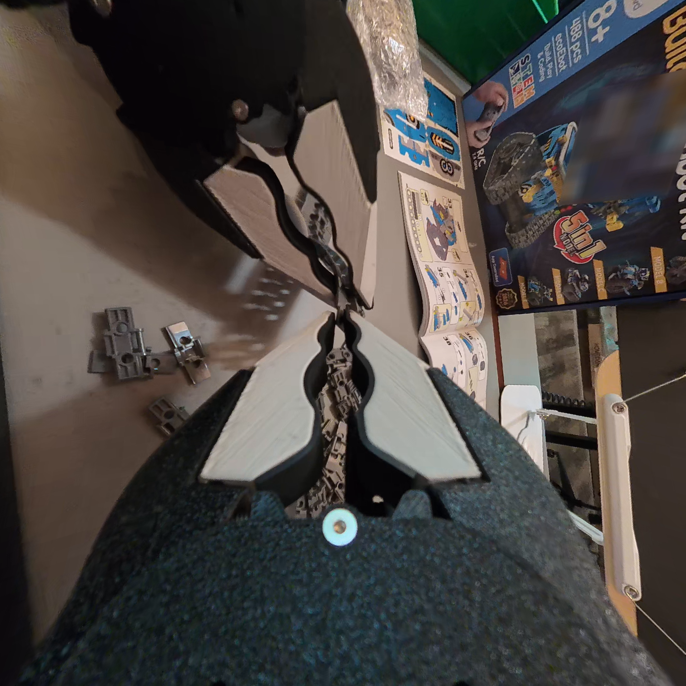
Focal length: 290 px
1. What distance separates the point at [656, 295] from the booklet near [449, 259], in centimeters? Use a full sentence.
From the point at [656, 295] to the booklet near [449, 259] it is 21.6 centimeters.
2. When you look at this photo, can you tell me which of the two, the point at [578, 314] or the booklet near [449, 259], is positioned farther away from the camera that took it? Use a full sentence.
Of the point at [578, 314] and the booklet near [449, 259], the one sitting further away is the point at [578, 314].
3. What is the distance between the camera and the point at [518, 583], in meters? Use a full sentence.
From the lens, the point at [518, 583] is about 0.045 meters away.
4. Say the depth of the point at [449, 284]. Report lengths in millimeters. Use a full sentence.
Seen from the camera, the point at [449, 284] lies at a depth of 339 millimeters.
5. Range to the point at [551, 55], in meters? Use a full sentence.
From the viewpoint of this photo, the point at [551, 55] is 0.329 meters away.
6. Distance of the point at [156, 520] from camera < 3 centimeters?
no
